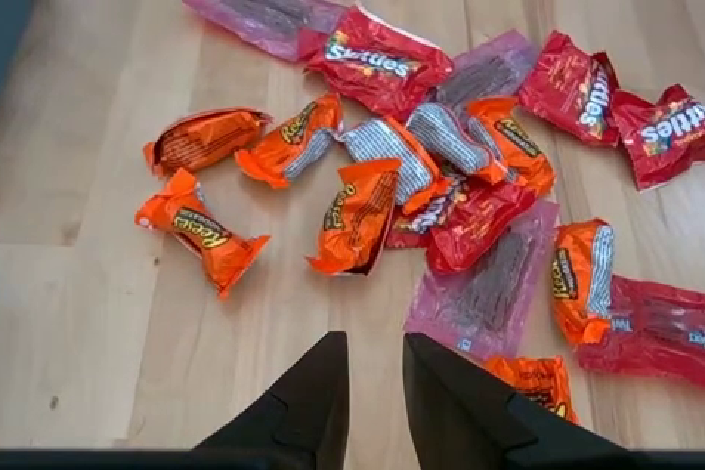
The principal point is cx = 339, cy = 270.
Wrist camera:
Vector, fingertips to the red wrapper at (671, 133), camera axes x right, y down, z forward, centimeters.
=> (20.5, -10.8, 19.7)
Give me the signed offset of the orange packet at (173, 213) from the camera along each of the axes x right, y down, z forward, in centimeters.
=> (-8.7, -3.0, 25.0)
